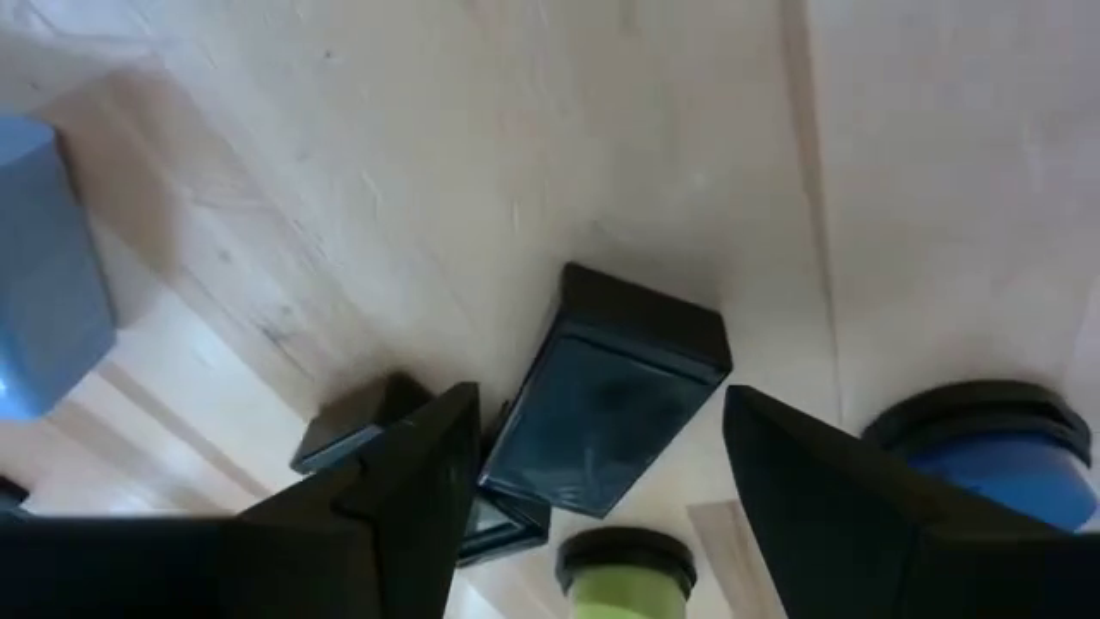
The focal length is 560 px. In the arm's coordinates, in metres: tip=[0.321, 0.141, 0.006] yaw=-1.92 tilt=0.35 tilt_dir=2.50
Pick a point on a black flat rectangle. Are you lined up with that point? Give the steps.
Black flat rectangle: pixel (600, 413)
Going straight down, the gripper lands at: (605, 409)
Error right in the picture: about -0.001 m
Error up in the picture: about 0.003 m
Picture right, in the arm's axes = (cos(yaw), sin(yaw)) = (cos(-1.92), sin(-1.92)) = (-0.342, -0.940)
Picture up, in the arm's axes = (-sin(yaw), cos(yaw)) = (0.940, -0.342)
Move = error right * picture right + error up * picture up = -0.001 * (-0.342, -0.940) + 0.003 * (0.940, -0.342) = (0.003, 0.000) m
New position = tip + move = (0.321, 0.141) + (0.003, 0.000) = (0.324, 0.141) m
Length of the move = sqrt(0.003^2 + 0.000^2) = 0.003 m
Lined up (within 0.02 m)? 0.003 < 0.02, so yes
